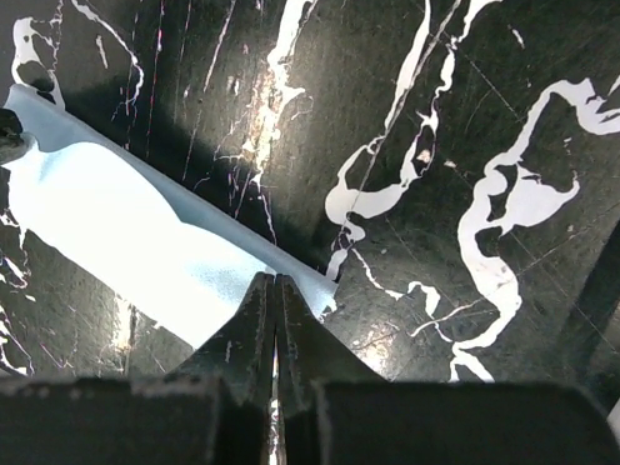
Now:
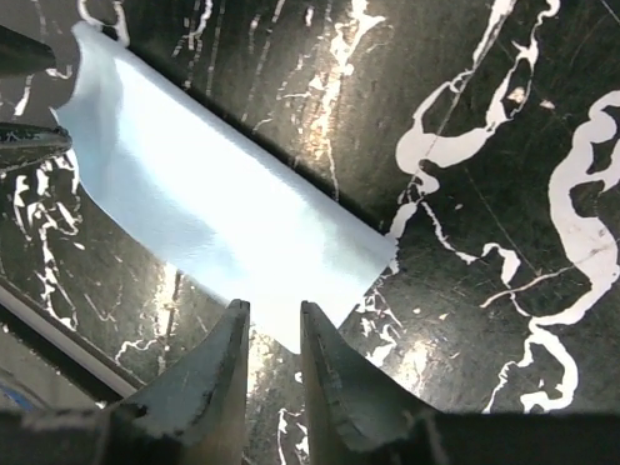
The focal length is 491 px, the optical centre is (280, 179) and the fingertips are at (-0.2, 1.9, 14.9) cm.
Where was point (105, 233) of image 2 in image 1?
[56, 284]
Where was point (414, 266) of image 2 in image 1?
[350, 304]
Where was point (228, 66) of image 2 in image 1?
[164, 131]
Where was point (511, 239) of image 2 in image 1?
[431, 277]
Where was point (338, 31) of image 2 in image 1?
[264, 101]
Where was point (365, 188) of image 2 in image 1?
[301, 238]
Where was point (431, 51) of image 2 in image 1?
[348, 119]
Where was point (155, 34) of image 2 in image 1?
[91, 100]
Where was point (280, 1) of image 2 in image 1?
[209, 73]
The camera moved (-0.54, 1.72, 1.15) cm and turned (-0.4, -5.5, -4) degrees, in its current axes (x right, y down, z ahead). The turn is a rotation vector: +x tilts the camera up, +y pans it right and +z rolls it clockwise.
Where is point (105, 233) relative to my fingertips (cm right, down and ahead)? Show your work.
Same point in image 1: (56, 284)
Lens distortion: small
With the camera's turn undone = (56, 284) rotated by (0.4, 5.5, 4) degrees = (105, 263)
Parallax in y = 263 − 233 = 30 px
Pixels from centre = 263 − 179 = 84 px
Depth = (focal length × move down − pixels from centre × move ahead) / parallax = (491 × 1.72 − 84 × 1.15) / 30 = (844.52 − 96.6) / 30 = 747.92 / 30 = 24.9 cm
Right of the camera = (x − centre x) × depth / focal length = (105 − 280) × 24.9 / 491 = -8.9 cm
Down from the camera = (y − centre y) × depth / focal length = (233 − 179) × 24.9 / 491 = 2.7 cm
From the fingertips = (right, down, depth) − fingertips = (-8.9, 2.7, 24.9) − (-0.2, 1.9, 14.9) = (-8.7, 0.8, 10.0) cm
Is that point where the fingertips would close? no
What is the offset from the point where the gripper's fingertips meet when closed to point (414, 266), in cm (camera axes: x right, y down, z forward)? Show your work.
Same point in image 1: (350, 304)
Lens distortion: small
With the camera's turn undone = (350, 304) rotated by (0.4, 5.5, 4) degrees = (390, 309)
Parallax in y = 309 − 266 = 43 px
Pixels from centre = 309 − 179 = 130 px
Depth = (focal length × move down − pixels from centre × move ahead) / parallax = (491 × 1.72 − 130 × 1.15) / 43 = (844.52 − 149.5) / 43 = 695.02 / 43 = 16.2 cm
Right of the camera = (x − centre x) × depth / focal length = (414 − 280) × 16.2 / 491 = 4.4 cm
Down from the camera = (y − centre y) × depth / focal length = (266 − 179) × 16.2 / 491 = 2.9 cm
From the fingertips = (right, down, depth) − fingertips = (4.4, 2.9, 16.2) − (-0.2, 1.9, 14.9) = (4.6, 1.0, 1.3) cm
Is that point where the fingertips would close? maybe
